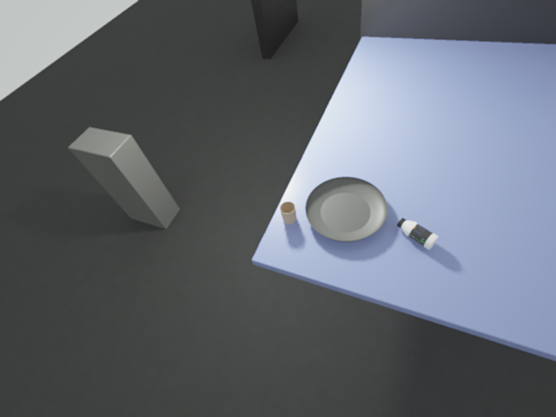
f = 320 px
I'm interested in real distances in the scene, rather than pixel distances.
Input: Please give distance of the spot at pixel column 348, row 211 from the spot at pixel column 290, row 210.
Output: 187 mm.
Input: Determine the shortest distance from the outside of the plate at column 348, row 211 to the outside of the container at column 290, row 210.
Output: 29 mm.
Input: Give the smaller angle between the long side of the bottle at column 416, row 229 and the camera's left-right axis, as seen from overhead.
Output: 47 deg.
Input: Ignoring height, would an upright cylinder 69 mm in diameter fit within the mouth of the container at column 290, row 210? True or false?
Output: False.
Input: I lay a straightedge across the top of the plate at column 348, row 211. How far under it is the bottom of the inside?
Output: 28 mm.
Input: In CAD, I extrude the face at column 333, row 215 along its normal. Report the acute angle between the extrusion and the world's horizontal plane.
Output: 90 deg.
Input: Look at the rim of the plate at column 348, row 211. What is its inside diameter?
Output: 251 mm.
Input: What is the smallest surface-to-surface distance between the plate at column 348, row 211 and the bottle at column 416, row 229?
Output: 36 mm.
